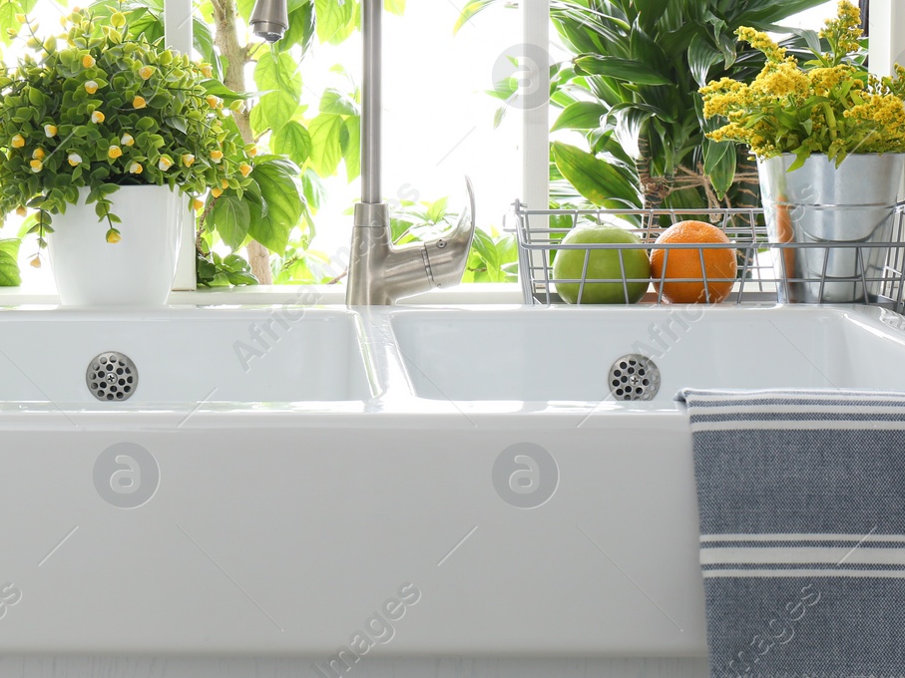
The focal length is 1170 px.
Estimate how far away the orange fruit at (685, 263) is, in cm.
128.8
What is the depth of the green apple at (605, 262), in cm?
128.8
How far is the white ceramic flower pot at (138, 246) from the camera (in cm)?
131.0
